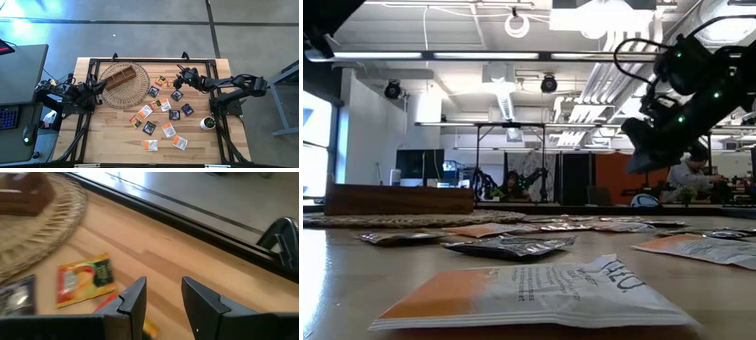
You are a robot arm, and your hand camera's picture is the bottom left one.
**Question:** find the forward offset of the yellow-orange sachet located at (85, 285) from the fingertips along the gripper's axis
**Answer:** Looks like 8.4 centimeters.

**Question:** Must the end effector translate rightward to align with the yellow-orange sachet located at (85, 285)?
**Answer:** Nope.

